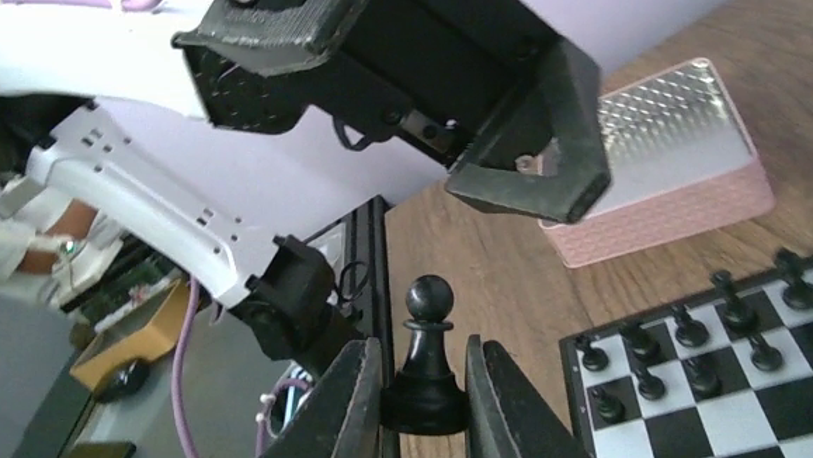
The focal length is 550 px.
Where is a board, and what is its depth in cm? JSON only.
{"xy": [756, 434], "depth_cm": 28.9}
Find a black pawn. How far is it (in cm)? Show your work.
Pixel: (428, 360)
Opposite edges: (424, 276), (424, 434)
Span in the image = 434 - 276 = 158 px
Physical span ~ 2.5 cm
Distance = focal length * physical span / span in the image = 550 * 2.5 / 158 = 8.7 cm
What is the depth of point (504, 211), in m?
0.162
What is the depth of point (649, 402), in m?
0.335
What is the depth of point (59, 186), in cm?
41.2
